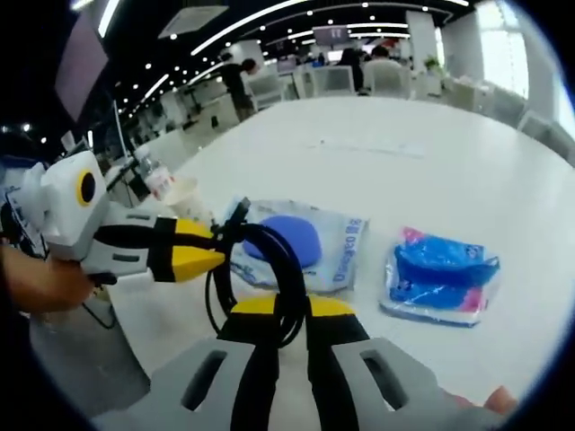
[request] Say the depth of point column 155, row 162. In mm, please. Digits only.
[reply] 307
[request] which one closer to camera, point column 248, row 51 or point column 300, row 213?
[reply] point column 300, row 213
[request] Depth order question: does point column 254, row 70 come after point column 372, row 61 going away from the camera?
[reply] Yep.
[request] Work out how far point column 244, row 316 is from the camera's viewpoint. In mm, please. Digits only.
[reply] 78
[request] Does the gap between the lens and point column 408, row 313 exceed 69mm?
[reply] Yep.
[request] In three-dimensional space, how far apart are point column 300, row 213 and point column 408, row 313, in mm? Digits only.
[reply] 195
